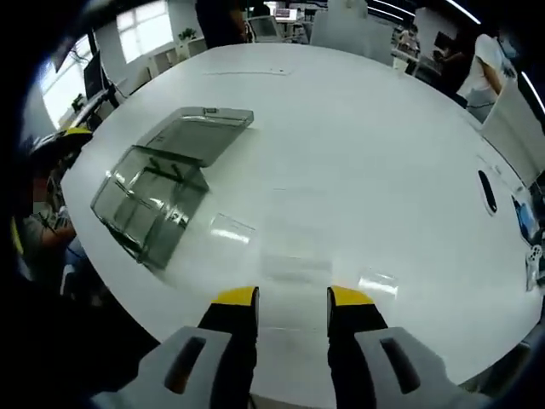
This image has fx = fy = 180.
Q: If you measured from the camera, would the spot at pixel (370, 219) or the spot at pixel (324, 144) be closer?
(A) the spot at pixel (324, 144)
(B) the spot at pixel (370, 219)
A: (B) the spot at pixel (370, 219)
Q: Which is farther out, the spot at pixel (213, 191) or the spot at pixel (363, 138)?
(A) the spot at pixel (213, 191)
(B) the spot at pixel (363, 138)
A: (B) the spot at pixel (363, 138)
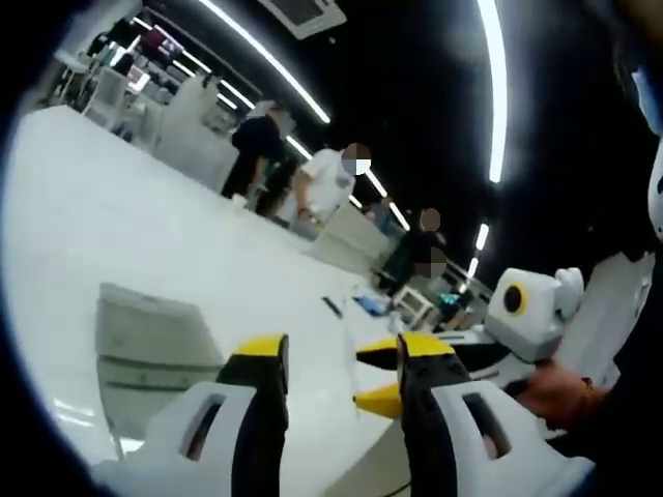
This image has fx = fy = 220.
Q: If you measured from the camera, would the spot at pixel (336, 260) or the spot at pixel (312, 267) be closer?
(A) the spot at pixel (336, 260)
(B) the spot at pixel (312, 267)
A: (B) the spot at pixel (312, 267)
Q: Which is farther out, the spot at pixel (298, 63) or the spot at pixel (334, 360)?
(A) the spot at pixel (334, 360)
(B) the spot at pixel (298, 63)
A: (B) the spot at pixel (298, 63)
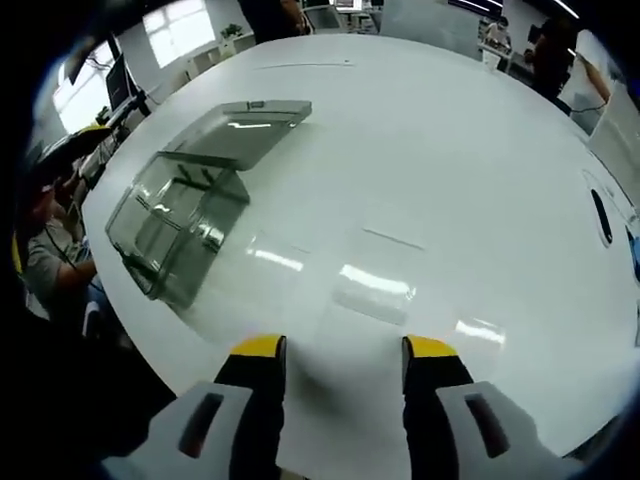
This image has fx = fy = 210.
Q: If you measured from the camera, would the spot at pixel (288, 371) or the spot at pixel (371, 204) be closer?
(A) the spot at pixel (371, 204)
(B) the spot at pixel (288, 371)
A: (B) the spot at pixel (288, 371)
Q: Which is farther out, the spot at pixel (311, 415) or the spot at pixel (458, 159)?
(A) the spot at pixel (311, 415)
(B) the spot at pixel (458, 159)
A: (B) the spot at pixel (458, 159)
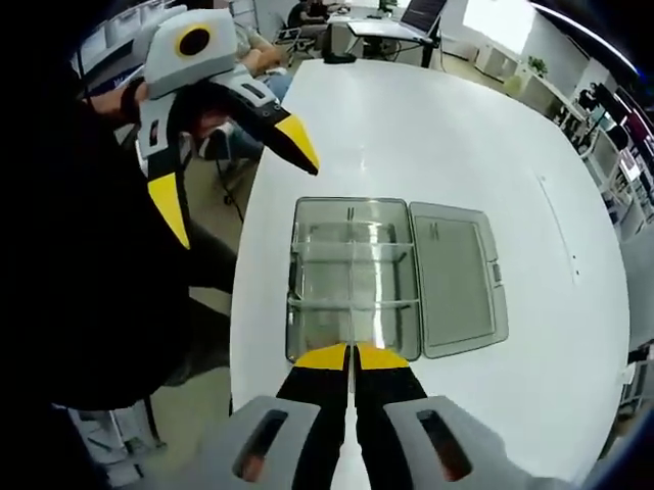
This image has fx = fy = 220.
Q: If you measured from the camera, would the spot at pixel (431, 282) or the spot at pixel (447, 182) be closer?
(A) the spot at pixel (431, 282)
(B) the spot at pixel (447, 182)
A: (A) the spot at pixel (431, 282)
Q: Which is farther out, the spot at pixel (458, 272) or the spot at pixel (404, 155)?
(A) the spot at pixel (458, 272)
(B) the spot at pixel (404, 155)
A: (B) the spot at pixel (404, 155)
